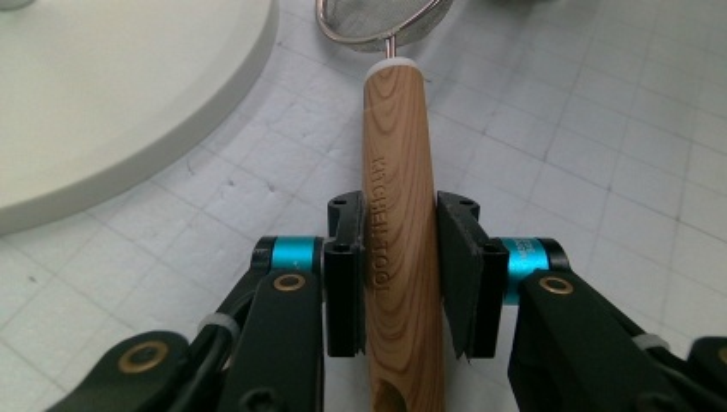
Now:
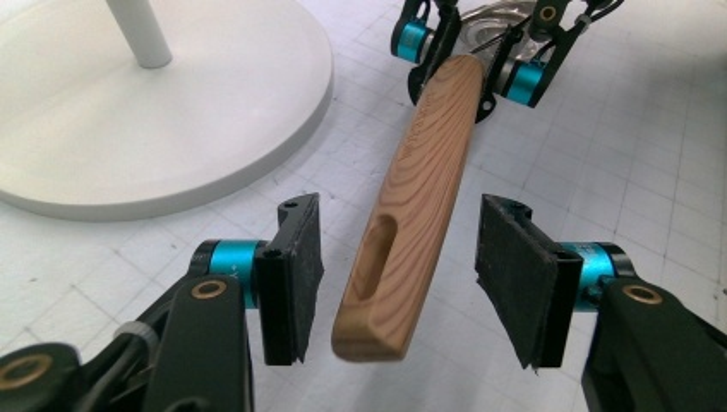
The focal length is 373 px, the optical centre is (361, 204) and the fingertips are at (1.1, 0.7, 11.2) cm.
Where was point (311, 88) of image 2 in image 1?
[240, 29]
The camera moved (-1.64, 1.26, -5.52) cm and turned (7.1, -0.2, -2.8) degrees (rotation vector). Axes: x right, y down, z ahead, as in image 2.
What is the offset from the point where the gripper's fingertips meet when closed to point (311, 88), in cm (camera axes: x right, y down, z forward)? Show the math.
In image 1: (240, 29)
Lens distortion: small
Without the rotation = (240, 29) rotated by (-7.1, 0.2, 2.8) degrees = (254, 77)
Shift in x = 254 − 311 = -57 px
Pixels from centre = 254 − 361 = -107 px
Depth = (focal length × move right − pixels from centre × move ahead) / shift = (373 × (-1.64) − (-107) × (-5.52)) / (-57) = (-611.72 − 590.64) / (-57) = -1202.36 / (-57) = 21.1 cm
Right of the camera = (x − centre x) × depth / focal length = (311 − 361) × 21.1 / 373 = -2.8 cm
Down from the camera = (y − centre y) × depth / focal length = (88 − 204) × 21.1 / 373 = -6.6 cm
Offset = (right, down, depth) − fingertips = (-2.8, -6.6, 21.1) − (1.1, 0.7, 11.2) = (-3.9, -7.3, 9.9) cm
Is that point where the fingertips would close? no
